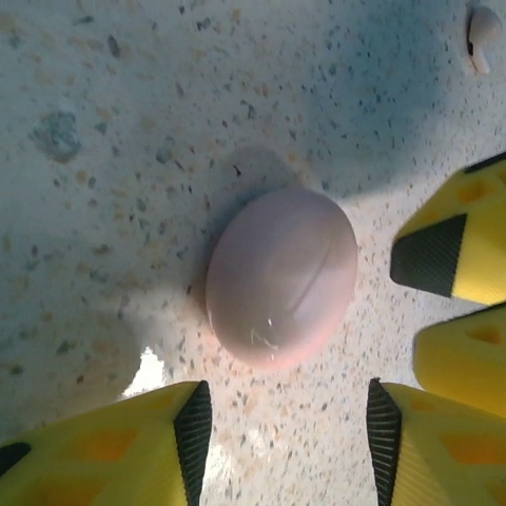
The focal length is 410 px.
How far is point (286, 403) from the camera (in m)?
0.146
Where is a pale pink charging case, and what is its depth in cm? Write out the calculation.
Position in the image: (281, 276)
Edge pixels: (240, 359), (322, 195)
Span in pixels = sqrt((322 - 240)^2 + (359 - 195)^2) = 183 px
Physical span: about 4.5 cm
Distance from the camera = focal length * physical span / span in pixels = 410 * 4.5 / 183 = 10.1 cm
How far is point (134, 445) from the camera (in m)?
0.063
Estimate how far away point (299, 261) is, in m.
0.099
